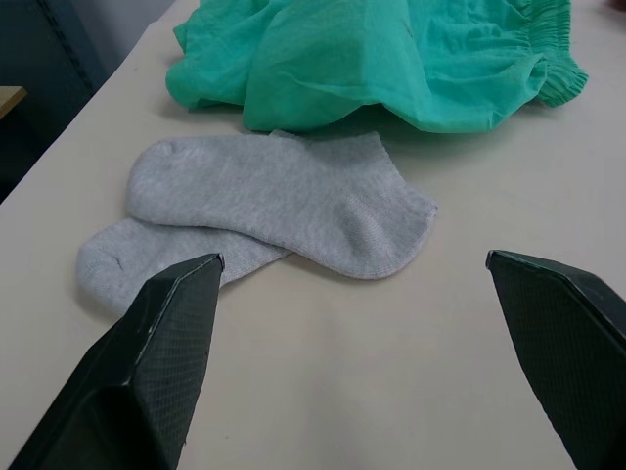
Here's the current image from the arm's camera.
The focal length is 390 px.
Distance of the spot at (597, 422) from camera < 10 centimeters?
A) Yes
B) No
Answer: A) Yes
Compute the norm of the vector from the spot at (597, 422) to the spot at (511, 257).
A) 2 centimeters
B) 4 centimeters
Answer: B) 4 centimeters
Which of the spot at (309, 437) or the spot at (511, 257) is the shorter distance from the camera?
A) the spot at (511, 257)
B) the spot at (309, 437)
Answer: A) the spot at (511, 257)
